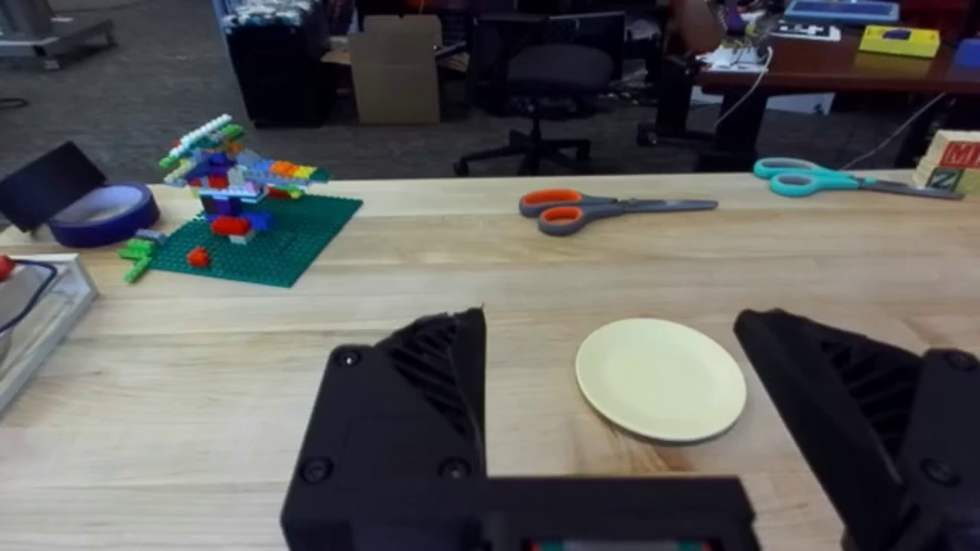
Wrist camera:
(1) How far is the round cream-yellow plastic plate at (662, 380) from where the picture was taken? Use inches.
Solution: 15.4 inches.
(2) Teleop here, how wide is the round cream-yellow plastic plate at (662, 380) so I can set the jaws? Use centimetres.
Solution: 11.4 centimetres.
